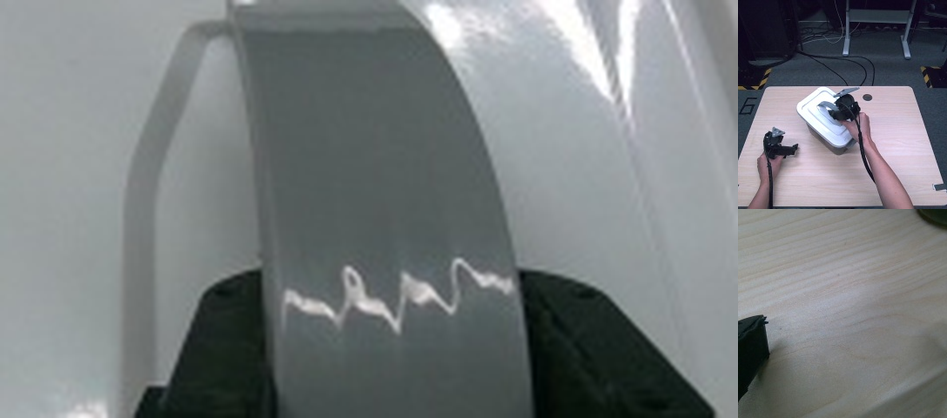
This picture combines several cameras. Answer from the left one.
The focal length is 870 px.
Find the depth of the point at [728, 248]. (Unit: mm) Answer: about 117 millimetres
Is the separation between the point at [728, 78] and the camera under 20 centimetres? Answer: yes
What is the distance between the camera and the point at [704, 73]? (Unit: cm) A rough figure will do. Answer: about 13 centimetres
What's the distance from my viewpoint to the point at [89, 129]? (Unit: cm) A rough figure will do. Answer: about 14 centimetres
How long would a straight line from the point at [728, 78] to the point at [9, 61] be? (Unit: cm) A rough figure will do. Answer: about 12 centimetres
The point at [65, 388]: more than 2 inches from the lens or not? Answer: yes
